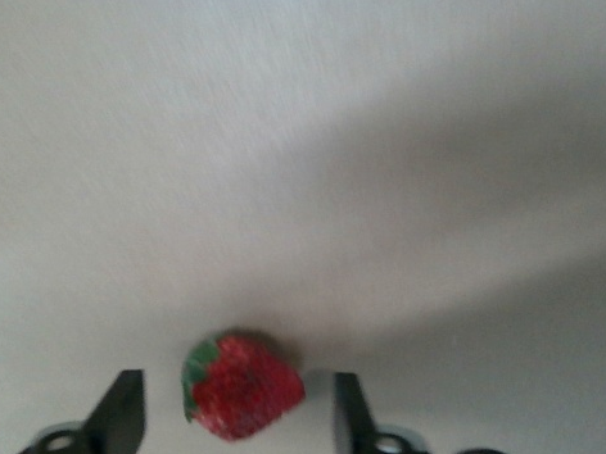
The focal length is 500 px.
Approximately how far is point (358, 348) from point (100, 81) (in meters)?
0.123

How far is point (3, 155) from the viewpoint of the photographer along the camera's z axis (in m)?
0.177

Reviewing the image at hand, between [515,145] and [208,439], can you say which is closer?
[515,145]

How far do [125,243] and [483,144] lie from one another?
12.2cm

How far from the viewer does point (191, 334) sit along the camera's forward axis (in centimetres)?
17.8

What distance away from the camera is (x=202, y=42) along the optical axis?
0.490ft

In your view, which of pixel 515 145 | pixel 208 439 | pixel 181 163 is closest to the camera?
pixel 515 145

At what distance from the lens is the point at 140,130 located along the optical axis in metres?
0.162

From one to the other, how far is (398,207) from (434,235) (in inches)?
0.53

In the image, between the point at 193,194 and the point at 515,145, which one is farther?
the point at 193,194

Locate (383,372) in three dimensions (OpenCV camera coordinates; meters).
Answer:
(0.026, 0.047, 0.165)

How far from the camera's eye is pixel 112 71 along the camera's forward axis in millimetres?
158

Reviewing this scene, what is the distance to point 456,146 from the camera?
14.1cm

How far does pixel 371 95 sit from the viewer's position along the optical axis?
0.468ft

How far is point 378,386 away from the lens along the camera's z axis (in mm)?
166

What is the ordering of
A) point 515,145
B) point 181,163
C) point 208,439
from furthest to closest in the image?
point 208,439 > point 181,163 > point 515,145

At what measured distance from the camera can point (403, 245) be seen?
0.499ft

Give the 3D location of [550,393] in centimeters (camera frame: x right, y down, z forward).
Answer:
(7.4, 5.0, 15.4)

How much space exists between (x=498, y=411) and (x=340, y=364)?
0.165 feet

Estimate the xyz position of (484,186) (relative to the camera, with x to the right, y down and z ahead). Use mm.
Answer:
(51, -11, 143)

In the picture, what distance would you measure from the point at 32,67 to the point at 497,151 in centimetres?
15.3

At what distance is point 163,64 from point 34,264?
9.5 cm

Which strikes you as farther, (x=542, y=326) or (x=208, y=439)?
(x=208, y=439)
